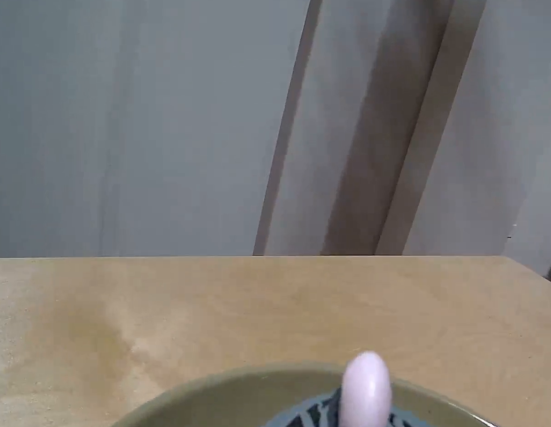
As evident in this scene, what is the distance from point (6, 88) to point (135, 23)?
0.46 metres

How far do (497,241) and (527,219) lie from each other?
0.50m

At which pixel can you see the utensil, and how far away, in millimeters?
(366, 395), 102 millimeters

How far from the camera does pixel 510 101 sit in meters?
2.27

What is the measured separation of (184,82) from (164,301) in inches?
51.06

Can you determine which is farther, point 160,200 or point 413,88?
point 413,88

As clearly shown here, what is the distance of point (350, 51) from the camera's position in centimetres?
199.8

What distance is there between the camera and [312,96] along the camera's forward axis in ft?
6.53

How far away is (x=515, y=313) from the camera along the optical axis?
55.4 centimetres

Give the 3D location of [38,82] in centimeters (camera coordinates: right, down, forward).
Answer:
(-76.3, -42.3, 148.9)

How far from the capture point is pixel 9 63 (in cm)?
143.4

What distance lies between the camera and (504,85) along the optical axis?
7.254 feet

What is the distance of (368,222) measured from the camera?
2417 millimetres

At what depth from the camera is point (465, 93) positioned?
212.4 cm

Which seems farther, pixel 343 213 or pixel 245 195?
pixel 343 213

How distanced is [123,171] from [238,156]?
0.41 meters

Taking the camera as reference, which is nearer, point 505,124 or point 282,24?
point 282,24

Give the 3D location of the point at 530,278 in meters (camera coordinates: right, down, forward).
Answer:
(0.445, 0.107, 0.706)
